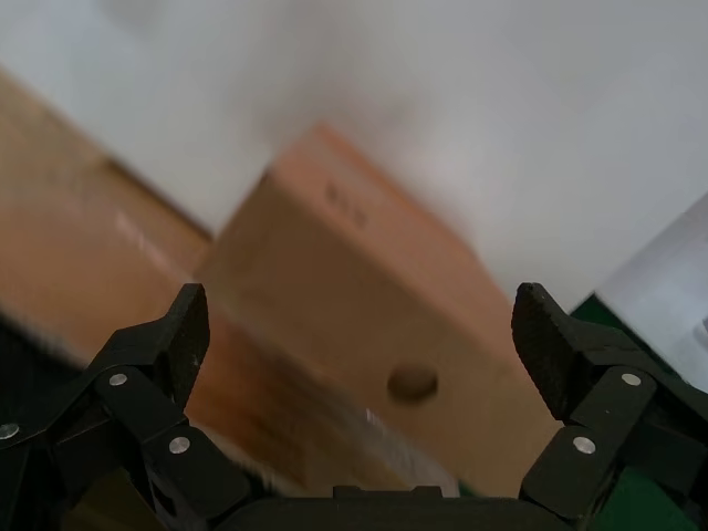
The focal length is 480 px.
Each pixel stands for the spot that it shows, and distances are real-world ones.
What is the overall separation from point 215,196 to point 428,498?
1.086ft

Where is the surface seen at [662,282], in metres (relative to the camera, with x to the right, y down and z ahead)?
(0.488, 0.028, 0.794)

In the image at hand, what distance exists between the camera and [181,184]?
364 millimetres

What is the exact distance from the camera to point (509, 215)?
1.321 feet

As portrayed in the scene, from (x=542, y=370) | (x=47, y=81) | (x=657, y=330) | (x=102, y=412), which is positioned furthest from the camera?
(x=657, y=330)

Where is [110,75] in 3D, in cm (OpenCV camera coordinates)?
(-17.2, -13.4, 32.8)

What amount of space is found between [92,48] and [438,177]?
0.267 metres

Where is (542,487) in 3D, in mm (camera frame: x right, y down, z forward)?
(30, 35, 77)

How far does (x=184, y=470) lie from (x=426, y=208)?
336 millimetres

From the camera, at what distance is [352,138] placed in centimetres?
36.3

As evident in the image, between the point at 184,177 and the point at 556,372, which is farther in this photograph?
the point at 184,177

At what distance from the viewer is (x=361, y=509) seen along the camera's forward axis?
0.237 ft

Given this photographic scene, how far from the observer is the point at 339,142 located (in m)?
0.350

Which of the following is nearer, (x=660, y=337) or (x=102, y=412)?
(x=102, y=412)

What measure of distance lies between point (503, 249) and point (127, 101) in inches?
12.46

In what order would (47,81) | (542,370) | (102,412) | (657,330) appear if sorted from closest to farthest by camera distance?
(102,412)
(542,370)
(47,81)
(657,330)

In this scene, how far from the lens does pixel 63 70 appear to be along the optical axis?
32.3 cm

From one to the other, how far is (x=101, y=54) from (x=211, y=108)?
0.082m

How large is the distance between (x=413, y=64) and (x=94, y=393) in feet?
1.032

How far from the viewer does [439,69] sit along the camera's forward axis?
1.148ft

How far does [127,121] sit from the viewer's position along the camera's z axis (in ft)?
1.121

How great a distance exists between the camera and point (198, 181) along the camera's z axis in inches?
14.36

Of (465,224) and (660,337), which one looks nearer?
(465,224)
